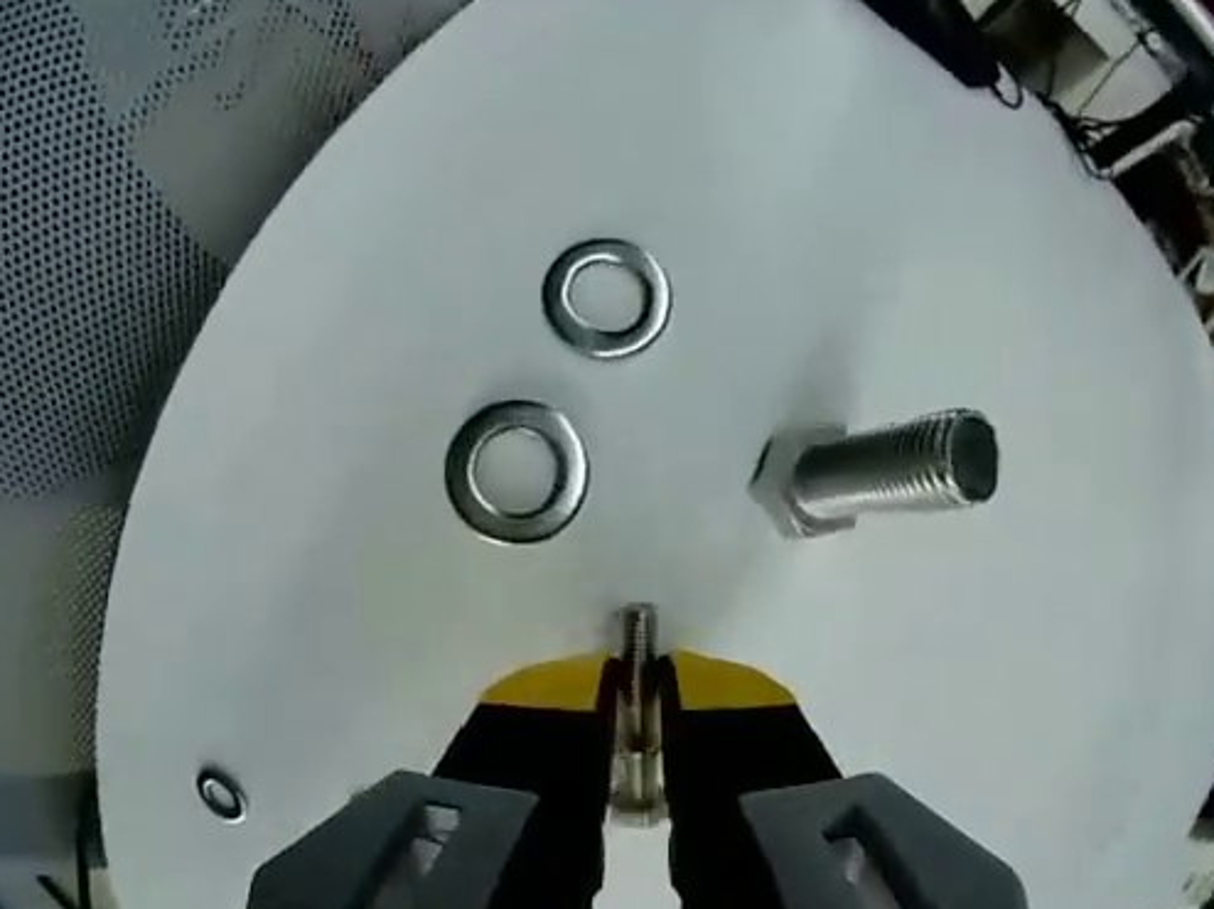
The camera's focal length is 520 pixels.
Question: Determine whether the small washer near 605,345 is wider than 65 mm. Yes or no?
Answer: no

